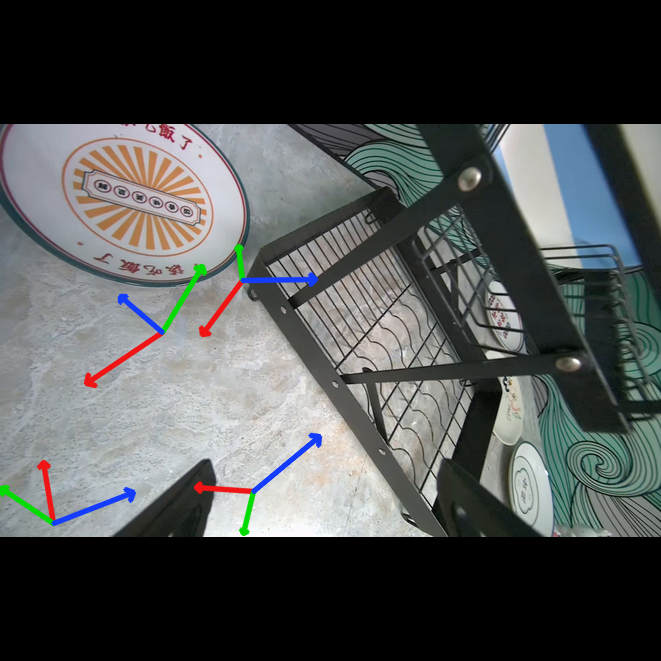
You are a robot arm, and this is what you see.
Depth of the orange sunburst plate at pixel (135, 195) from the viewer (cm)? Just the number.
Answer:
24.4
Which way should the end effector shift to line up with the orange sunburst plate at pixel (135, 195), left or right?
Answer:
left
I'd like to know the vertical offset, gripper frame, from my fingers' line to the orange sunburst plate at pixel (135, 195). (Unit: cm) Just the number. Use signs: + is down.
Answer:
-10.2
